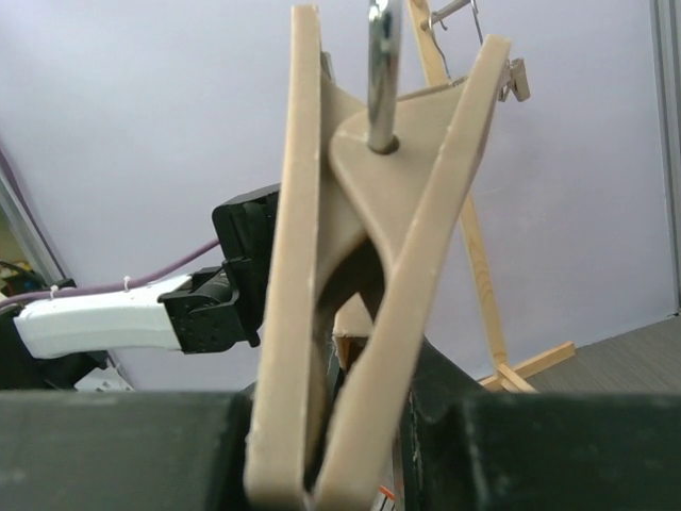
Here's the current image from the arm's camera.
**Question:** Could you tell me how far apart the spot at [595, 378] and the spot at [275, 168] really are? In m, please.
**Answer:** 0.597 m.

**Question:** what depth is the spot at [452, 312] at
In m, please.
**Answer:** 0.809 m.

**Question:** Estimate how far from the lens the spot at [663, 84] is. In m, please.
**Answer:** 0.692 m.

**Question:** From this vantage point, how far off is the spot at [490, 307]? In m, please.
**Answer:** 0.694 m.

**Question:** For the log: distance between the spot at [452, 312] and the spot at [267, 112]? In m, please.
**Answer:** 0.455 m.

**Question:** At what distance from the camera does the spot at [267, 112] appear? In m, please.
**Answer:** 0.706 m.

